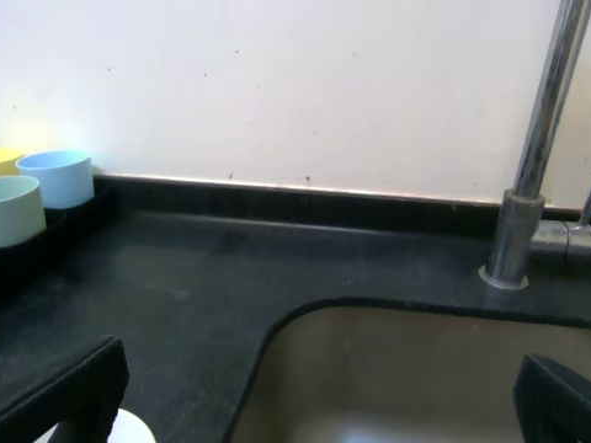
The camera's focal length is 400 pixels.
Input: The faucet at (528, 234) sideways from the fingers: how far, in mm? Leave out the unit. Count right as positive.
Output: +183
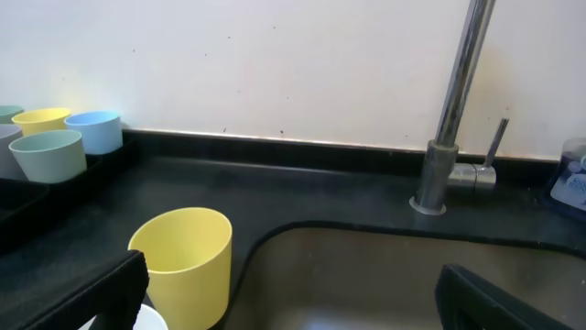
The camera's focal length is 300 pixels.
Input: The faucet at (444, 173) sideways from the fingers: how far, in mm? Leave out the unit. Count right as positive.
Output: +180
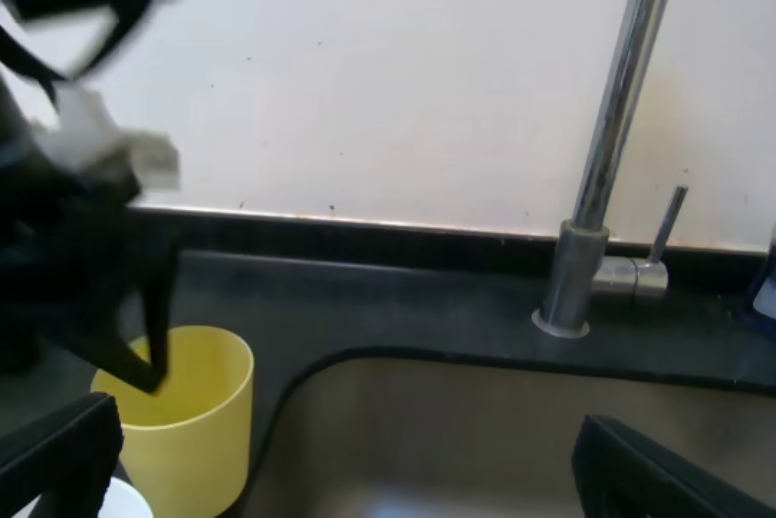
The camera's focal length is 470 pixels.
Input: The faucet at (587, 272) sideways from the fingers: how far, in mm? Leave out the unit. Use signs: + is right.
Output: +180
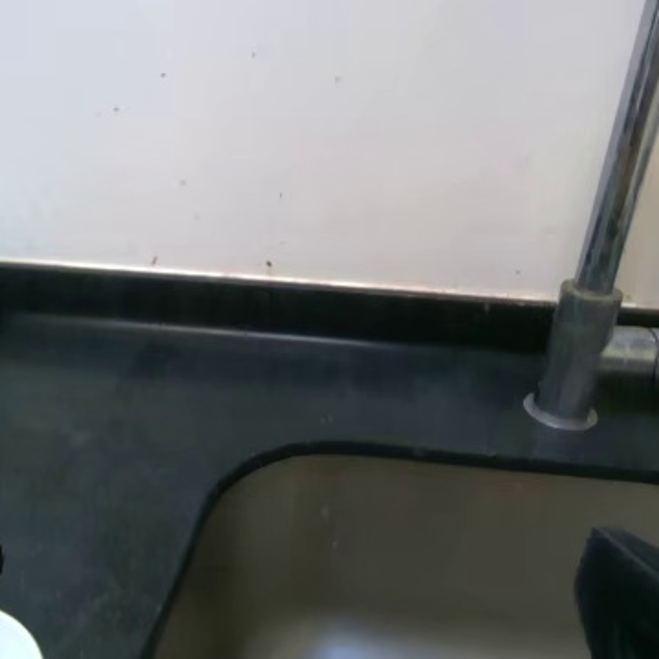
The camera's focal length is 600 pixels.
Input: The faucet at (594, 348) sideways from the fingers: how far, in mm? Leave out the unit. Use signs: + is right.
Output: +181
